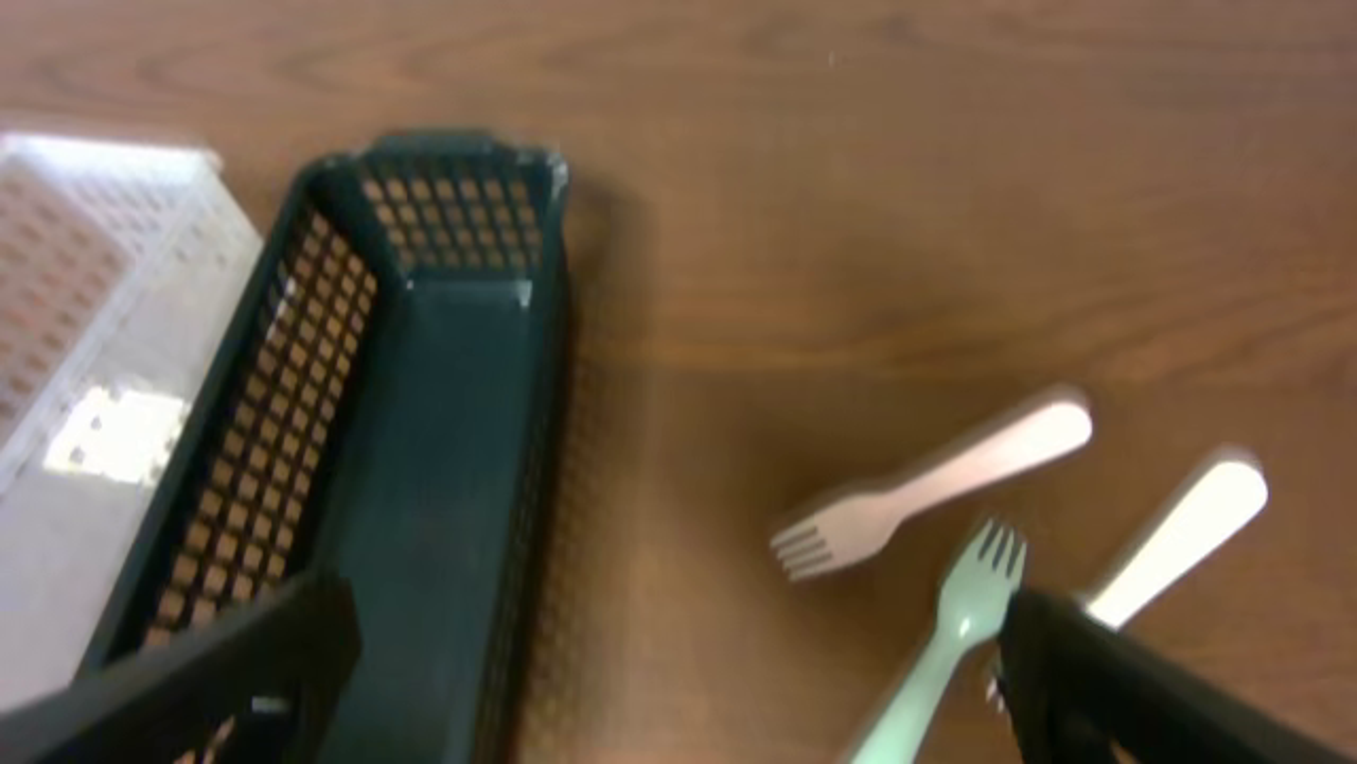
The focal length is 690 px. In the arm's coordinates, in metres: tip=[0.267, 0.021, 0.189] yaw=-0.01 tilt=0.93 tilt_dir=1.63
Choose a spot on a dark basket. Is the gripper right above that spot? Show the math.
Dark basket: pixel (459, 489)
Spot straight below the gripper: (721, 709)
Offset right in the image ≈ -0.120 m
Offset up in the image ≈ 0.094 m
Image right, in the arm's axes = (cos(yaw), sin(yaw)) = (cos(-0.01), sin(-0.01)) = (1.000, -0.010)
Image up, in the arm's axes = (-sin(yaw), cos(yaw)) = (0.010, 1.000)
Move = offset right × image right + offset up × image up = -0.120 × (1.000, -0.010) + 0.094 × (0.010, 1.000) = (-0.119, 0.095) m
Goal = tip + move = (0.267, 0.021) + (-0.119, 0.095) = (0.148, 0.116) m
Distance to move = √((-0.119)² + 0.095²) = 0.152 m
Lined up (within 0.02 m)? 0.152 ≥ 0.02, so no
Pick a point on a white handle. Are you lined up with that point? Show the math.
White handle: pixel (1177, 537)
Spot straight below the gripper: (721, 709)
Offset right in the image ≈ 0.194 m
Offset up in the image ≈ 0.065 m
Image right, in the arm's axes = (cos(yaw), sin(yaw)) = (cos(-0.01), sin(-0.01)) = (1.000, -0.010)
Image up, in the arm's axes = (-sin(yaw), cos(yaw)) = (0.010, 1.000)
Move = offset right × image right + offset up × image up = 0.194 × (1.000, -0.010) + 0.065 × (0.010, 1.000) = (0.195, 0.063) m
Goal = tip + move = (0.267, 0.021) + (0.195, 0.063) = (0.462, 0.084) m
Distance to move = √(0.195² + 0.063²) = 0.205 m
Lined up (within 0.02 m)? 0.205 ≥ 0.02, so no
